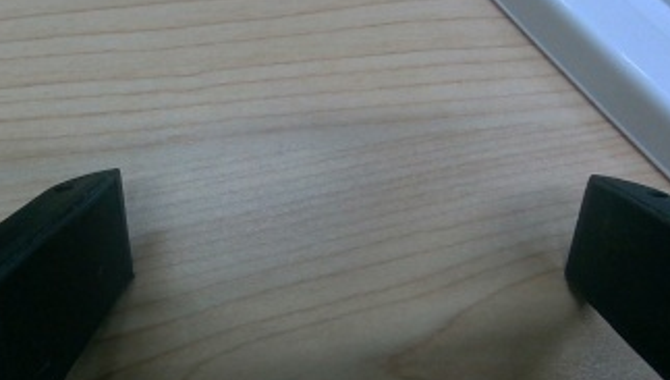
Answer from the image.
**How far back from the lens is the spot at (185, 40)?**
In camera coordinates, the spot at (185, 40) has a depth of 12.2 centimetres.

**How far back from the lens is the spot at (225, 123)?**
In camera coordinates, the spot at (225, 123) has a depth of 11.2 centimetres.

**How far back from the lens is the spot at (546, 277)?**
In camera coordinates, the spot at (546, 277) has a depth of 10.2 centimetres.

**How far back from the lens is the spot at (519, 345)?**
In camera coordinates, the spot at (519, 345) has a depth of 9.6 centimetres.

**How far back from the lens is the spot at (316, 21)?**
In camera coordinates, the spot at (316, 21) has a depth of 12.7 centimetres.

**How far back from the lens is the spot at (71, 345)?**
In camera coordinates, the spot at (71, 345) has a depth of 6.8 centimetres.

